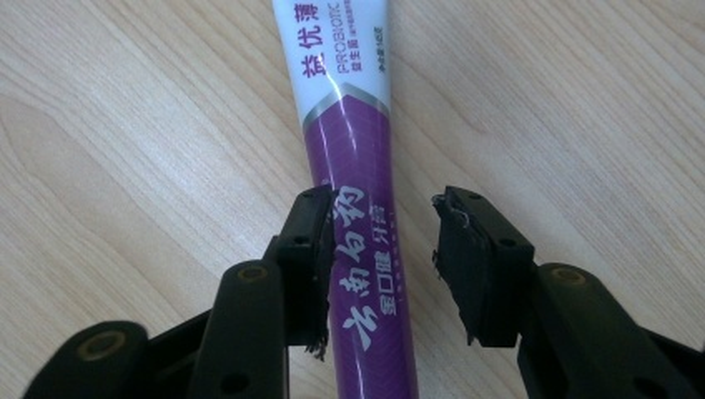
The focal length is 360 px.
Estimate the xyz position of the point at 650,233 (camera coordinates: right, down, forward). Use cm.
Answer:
(12.2, 1.4, 14.6)

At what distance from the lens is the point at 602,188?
0.474 feet

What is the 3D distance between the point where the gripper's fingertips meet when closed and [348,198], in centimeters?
1.3

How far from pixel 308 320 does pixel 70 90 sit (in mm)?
139

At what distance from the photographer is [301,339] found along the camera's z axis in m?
0.078

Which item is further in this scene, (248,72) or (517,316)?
(248,72)

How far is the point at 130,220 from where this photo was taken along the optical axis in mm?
145

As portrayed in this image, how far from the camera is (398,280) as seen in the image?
12.2cm

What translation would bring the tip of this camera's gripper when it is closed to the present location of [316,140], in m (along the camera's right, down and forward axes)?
(-0.021, -0.026, 0.009)

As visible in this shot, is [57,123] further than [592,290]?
Yes

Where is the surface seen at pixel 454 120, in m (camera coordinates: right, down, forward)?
(0.041, -0.031, 0.142)

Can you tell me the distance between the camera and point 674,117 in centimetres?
14.3

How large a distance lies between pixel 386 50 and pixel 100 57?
4.40 inches

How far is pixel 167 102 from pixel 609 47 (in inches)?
6.90

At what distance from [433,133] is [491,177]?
0.029 metres

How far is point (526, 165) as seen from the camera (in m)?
0.144

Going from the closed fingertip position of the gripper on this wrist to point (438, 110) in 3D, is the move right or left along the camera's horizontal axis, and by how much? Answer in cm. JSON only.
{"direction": "right", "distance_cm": 2.5}

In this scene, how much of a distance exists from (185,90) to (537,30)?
0.140 m

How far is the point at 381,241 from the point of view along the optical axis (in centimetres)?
11.9

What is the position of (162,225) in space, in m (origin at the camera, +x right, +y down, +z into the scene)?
(-0.076, 0.011, 0.145)

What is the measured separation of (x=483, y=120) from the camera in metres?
0.142

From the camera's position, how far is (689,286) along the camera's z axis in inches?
5.82

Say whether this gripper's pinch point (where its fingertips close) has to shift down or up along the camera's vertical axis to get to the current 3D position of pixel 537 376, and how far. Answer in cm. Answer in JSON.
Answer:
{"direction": "down", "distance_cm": 2.6}

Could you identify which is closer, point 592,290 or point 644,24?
point 592,290

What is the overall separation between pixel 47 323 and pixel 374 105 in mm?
158
